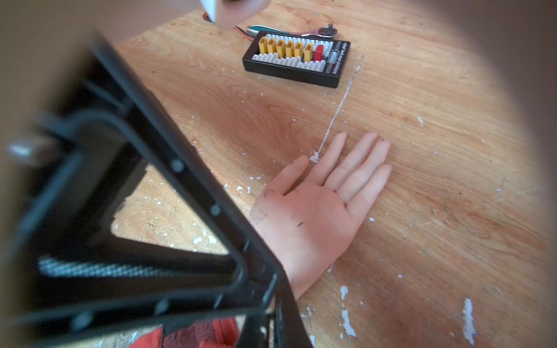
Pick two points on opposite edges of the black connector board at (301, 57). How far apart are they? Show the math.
Real size: about 14.1 cm
Endpoints: (249, 47), (343, 65)
Size in the image = sqrt((343 - 249)^2 + (65 - 47)^2) = 96 px
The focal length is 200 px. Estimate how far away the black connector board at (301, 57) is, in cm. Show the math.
Depth = focal length * real size / size in the image = 200 * 14.1 / 96 = 29.4 cm
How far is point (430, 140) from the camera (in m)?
0.214
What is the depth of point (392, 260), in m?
0.171
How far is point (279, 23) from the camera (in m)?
0.344
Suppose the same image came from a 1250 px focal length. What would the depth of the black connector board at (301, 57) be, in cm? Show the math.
Depth = focal length * real size / size in the image = 1250 * 14.1 / 96 = 183.6 cm
